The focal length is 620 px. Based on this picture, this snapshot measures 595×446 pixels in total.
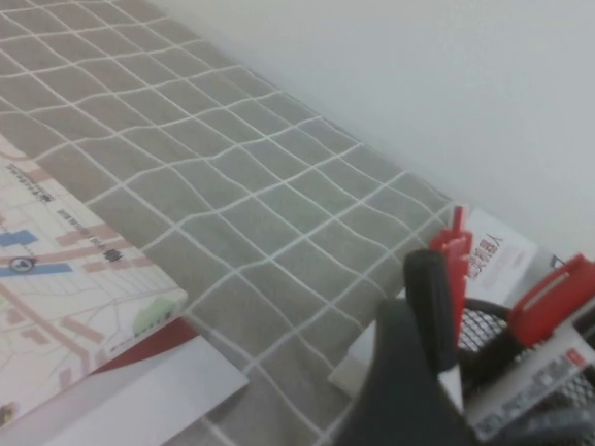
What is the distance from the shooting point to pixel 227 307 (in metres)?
0.341

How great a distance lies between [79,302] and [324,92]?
0.353 metres

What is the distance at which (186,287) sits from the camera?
1.118 ft

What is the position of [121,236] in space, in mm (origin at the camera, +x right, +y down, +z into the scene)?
(-93, 7, 330)

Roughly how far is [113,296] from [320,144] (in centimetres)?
27.5

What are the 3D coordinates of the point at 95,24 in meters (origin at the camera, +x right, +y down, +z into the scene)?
(-0.181, -0.178, 0.560)

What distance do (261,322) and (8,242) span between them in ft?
0.441

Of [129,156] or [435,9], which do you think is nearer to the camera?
[129,156]

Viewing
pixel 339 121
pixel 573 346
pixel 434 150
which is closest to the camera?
pixel 573 346

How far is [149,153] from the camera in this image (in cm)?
42.7

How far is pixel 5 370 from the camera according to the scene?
0.841ft

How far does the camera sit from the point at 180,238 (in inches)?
14.59

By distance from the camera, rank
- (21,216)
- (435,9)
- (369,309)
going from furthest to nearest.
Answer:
1. (435,9)
2. (369,309)
3. (21,216)

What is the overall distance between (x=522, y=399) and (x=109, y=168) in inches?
11.06

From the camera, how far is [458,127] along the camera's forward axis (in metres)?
0.513

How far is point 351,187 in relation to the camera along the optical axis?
1.606ft

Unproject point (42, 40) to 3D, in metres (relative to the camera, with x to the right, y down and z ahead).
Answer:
(-0.205, -0.148, 0.505)

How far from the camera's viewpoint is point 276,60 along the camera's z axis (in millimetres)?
595

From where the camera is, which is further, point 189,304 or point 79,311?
point 189,304

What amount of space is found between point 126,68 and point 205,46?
4.33 inches

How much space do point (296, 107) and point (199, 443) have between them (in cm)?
36.2

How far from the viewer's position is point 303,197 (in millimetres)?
456

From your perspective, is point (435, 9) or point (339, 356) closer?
point (339, 356)
